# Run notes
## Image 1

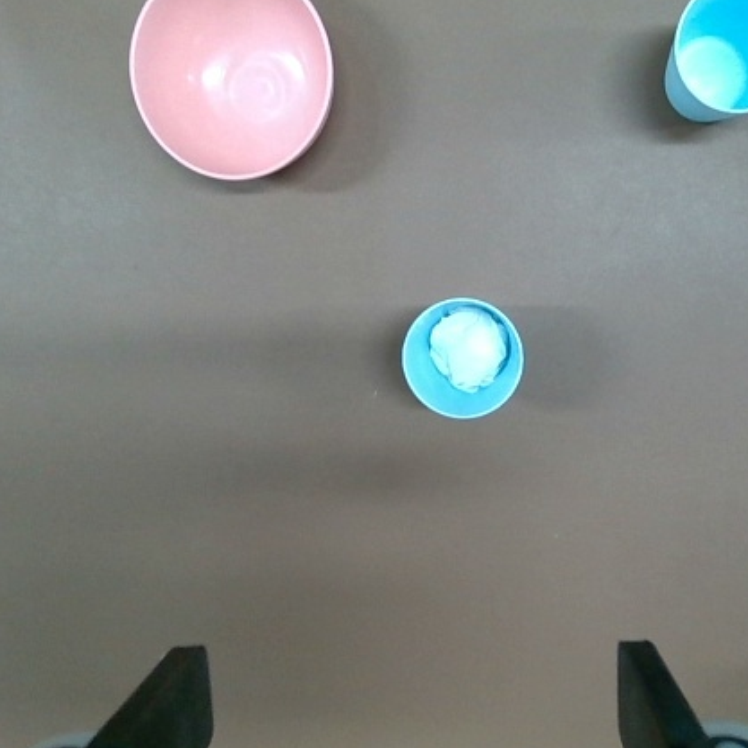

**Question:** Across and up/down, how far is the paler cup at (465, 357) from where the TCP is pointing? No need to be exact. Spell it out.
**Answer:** two centimetres right; five centimetres up

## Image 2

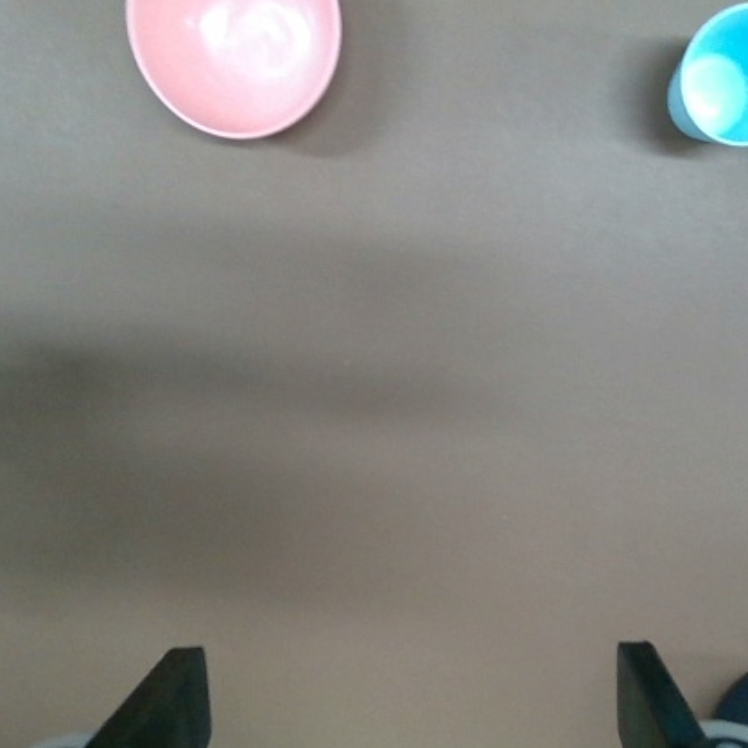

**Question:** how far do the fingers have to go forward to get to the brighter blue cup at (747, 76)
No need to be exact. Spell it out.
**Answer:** thirty-two centimetres

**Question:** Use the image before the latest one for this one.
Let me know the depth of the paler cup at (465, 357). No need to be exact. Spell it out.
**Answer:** forty-nine centimetres

